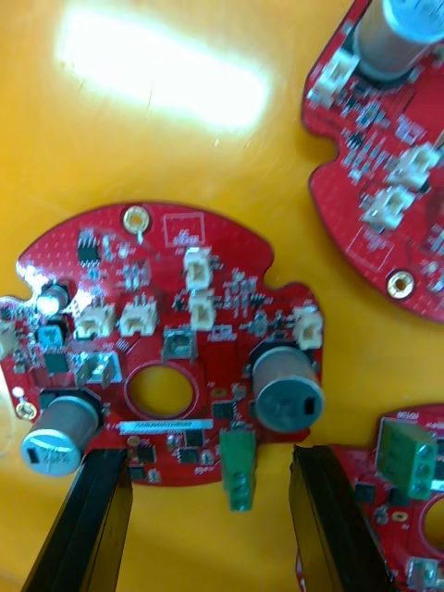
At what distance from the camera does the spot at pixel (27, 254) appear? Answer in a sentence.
The camera is 9.0 cm from the spot at pixel (27, 254).
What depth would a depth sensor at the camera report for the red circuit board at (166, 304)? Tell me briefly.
Somewhere near 9.4 cm.
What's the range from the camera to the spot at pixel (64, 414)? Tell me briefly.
9.8 cm from the camera.
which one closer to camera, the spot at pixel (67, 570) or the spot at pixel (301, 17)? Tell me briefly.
The spot at pixel (67, 570), it seems.
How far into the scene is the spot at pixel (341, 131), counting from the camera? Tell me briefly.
About 8.4 cm from the camera.
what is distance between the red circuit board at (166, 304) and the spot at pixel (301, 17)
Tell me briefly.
Roughly 8.0 cm.
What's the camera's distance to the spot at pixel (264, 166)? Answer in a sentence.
Its depth is about 9.8 cm.
